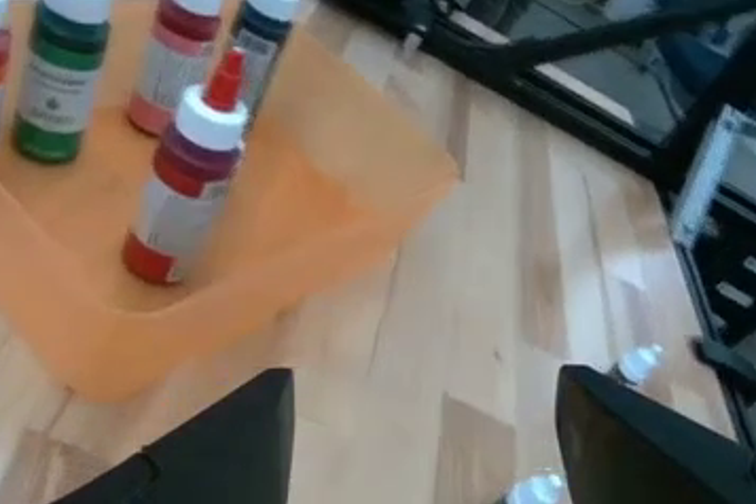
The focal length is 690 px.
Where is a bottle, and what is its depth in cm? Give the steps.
Position in the image: (70, 32)
Edges: (30, 34), (104, 50)
Apparent span = sqrt((104 - 30)^2 + (50 - 34)^2) = 76 px
Actual span ≈ 3.3 cm
Depth = focal length * actual span / apparent span = 690 * 3.3 / 76 = 30.0 cm
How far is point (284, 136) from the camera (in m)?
0.476
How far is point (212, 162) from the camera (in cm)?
28.8
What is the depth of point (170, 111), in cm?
39.3
